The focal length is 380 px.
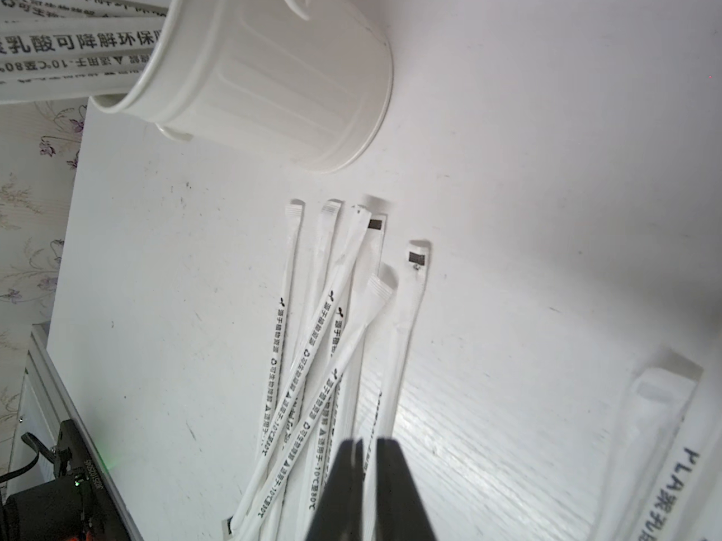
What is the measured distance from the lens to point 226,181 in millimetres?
293

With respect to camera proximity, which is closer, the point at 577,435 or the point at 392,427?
the point at 577,435

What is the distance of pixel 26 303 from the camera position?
58.8cm

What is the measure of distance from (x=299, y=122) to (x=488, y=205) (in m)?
0.094

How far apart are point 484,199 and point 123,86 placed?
0.162 m

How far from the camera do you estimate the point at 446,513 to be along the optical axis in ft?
0.600

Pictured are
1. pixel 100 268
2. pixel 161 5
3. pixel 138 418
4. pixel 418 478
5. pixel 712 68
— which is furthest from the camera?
pixel 100 268

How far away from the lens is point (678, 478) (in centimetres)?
13.0

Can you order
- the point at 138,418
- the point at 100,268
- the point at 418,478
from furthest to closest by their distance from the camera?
1. the point at 100,268
2. the point at 138,418
3. the point at 418,478

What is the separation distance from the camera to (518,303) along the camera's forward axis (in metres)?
0.162

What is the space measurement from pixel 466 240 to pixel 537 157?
4.5 cm

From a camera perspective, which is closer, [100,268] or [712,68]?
[712,68]

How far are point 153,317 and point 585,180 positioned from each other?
36.5cm

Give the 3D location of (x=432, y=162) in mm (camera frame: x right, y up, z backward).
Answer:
(36, 51, -186)

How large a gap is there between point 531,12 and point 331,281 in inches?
6.03

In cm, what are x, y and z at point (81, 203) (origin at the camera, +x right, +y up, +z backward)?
(-36.5, 8.4, -48.7)

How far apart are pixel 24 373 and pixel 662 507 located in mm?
818

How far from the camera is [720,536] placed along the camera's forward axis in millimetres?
124

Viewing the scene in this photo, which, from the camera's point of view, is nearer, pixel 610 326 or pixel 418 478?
pixel 610 326

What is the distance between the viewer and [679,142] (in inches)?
5.09

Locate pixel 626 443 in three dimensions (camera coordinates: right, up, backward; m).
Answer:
(0.095, -0.057, -0.139)

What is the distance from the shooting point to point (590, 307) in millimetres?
147

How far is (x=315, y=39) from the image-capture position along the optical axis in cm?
15.2
